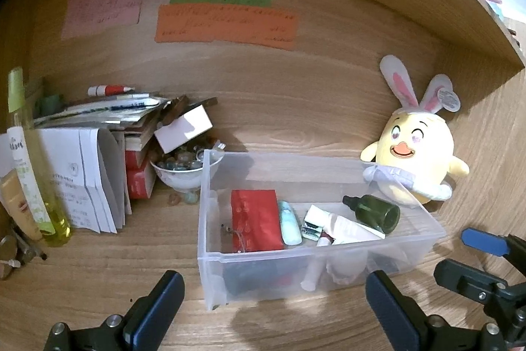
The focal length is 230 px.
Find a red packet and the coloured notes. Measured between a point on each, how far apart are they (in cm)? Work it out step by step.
Red packet: pixel (255, 219), depth ≈ 26.1 cm
Coloured notes: pixel (225, 24), depth ≈ 24.8 cm
Offset across the image ≈ 28.6 cm
Depth offset = 26.1 - 24.8 = 1.3 cm
Straight-line distance = sqrt(offset across the image^2 + depth offset^2) = sqrt(28.6^2 + 1.3^2) = 28.6 cm
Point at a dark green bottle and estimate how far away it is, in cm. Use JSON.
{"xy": [376, 214], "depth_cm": 27.9}
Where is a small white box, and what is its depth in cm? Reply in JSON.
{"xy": [183, 132], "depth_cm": 26.7}
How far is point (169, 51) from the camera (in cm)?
25.2
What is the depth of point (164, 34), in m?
0.23
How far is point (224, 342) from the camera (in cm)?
16.7
